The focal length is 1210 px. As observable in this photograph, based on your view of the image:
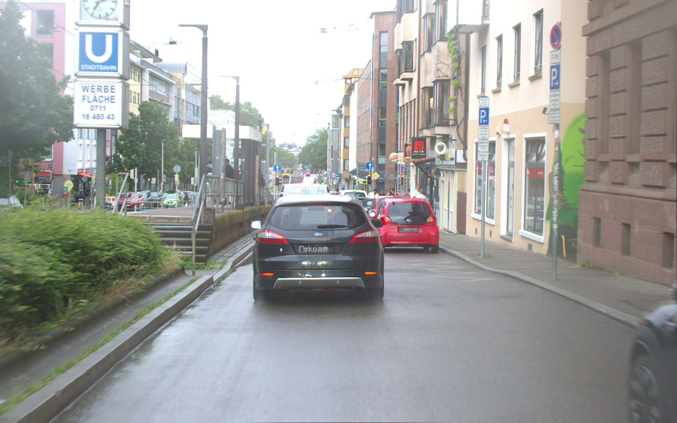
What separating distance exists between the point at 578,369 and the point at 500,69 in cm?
2766

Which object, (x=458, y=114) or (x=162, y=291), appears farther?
(x=458, y=114)

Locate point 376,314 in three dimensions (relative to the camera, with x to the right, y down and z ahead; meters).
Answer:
(0.50, 1.34, 15.19)

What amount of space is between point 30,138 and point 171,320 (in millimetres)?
57841

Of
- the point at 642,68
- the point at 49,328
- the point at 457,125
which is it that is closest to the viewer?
the point at 49,328

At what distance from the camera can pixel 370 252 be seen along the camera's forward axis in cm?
1563

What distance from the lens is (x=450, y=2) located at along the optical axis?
48.2 m

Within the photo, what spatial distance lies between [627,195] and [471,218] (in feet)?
74.5

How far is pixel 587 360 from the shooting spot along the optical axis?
1125 centimetres

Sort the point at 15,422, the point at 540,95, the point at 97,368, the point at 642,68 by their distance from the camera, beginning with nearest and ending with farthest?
1. the point at 15,422
2. the point at 97,368
3. the point at 642,68
4. the point at 540,95

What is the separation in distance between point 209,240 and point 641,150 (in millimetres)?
8763

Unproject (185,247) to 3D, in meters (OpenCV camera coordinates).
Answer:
(-2.49, 0.66, 19.97)

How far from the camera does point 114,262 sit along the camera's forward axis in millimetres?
12988

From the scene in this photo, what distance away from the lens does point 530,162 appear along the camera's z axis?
31925 millimetres

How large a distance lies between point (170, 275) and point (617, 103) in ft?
33.3

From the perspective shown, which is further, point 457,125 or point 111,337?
point 457,125

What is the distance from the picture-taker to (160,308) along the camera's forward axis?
14.0 metres

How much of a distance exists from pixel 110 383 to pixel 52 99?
193ft

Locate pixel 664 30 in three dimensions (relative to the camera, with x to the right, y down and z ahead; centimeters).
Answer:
(528, -282, 1941)

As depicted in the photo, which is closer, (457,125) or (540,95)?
(540,95)

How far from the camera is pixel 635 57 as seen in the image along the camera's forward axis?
21.2 metres

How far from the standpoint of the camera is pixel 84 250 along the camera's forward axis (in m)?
12.3

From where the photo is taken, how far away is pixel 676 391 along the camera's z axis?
6167mm
